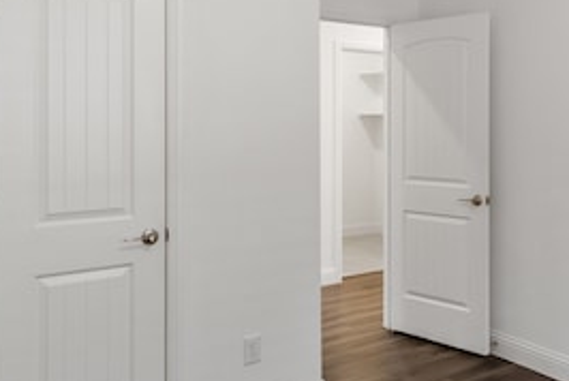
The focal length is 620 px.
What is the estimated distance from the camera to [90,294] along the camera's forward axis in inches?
108

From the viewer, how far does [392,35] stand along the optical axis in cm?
416

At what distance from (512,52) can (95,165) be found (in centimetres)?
240

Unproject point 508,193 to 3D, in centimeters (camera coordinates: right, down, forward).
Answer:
(137, 2, 367)

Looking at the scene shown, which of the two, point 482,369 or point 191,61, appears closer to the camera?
point 191,61

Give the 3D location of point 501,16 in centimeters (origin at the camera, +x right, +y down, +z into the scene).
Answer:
(134, -107, 360)

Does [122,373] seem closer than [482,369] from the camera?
Yes

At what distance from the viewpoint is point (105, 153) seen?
271 cm

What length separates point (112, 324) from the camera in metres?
2.79

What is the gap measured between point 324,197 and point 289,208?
2742mm

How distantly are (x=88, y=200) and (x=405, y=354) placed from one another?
2.18m

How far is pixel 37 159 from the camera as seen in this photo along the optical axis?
8.55ft

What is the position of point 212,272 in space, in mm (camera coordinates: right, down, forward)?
(-295, 358, 2951)

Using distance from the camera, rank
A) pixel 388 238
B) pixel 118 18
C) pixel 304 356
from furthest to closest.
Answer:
pixel 388 238 > pixel 304 356 > pixel 118 18

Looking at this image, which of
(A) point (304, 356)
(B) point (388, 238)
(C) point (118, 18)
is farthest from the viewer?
(B) point (388, 238)

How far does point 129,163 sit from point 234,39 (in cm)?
72

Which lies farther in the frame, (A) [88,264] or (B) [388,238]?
(B) [388,238]

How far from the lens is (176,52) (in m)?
2.77

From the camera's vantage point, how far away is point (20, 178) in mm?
2583

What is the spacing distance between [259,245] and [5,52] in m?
1.31

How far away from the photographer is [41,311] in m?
2.67

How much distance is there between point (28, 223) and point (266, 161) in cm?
100

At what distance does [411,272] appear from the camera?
415cm
